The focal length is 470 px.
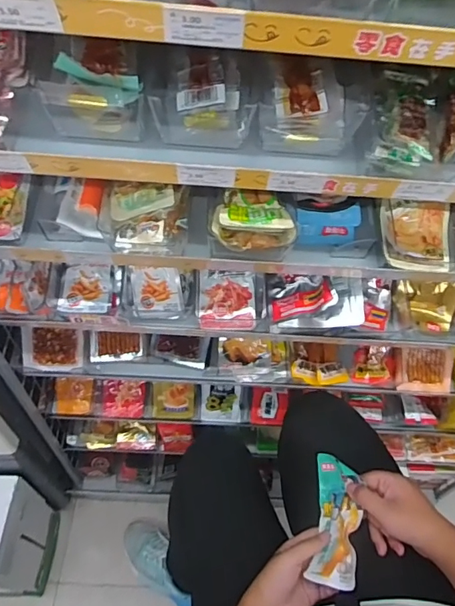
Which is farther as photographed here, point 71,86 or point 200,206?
point 200,206

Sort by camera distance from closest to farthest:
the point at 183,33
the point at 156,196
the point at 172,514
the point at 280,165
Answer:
the point at 183,33 < the point at 280,165 < the point at 156,196 < the point at 172,514

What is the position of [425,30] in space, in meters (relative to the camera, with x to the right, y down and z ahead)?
(0.136, -0.188, 0.321)

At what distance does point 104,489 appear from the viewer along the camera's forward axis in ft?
3.797

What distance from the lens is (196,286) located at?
652 mm

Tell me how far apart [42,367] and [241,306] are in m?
0.350

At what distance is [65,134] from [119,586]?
1.173 metres

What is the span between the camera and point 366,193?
0.437 metres

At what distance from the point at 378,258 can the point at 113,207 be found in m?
0.302

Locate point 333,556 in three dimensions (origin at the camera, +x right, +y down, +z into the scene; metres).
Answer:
(0.137, 0.327, 0.602)

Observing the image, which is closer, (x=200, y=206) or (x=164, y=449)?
(x=200, y=206)

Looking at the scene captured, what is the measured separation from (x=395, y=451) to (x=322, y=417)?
0.410m

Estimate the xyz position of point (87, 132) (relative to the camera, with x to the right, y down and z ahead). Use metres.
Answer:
(-0.129, -0.157, 0.429)

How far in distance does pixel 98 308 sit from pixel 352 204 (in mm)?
353

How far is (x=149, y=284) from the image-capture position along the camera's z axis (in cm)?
62.3

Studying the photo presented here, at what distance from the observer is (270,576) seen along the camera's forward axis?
60.6 centimetres

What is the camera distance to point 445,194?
0.436 meters

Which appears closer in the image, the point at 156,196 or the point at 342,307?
the point at 156,196

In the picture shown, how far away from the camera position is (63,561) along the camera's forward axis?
1.176 meters

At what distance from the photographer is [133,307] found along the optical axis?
0.638m

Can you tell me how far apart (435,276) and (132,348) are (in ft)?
1.531

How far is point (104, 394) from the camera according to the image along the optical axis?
0.900 m

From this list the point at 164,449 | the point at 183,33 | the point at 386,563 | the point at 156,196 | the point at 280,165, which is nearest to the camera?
the point at 183,33
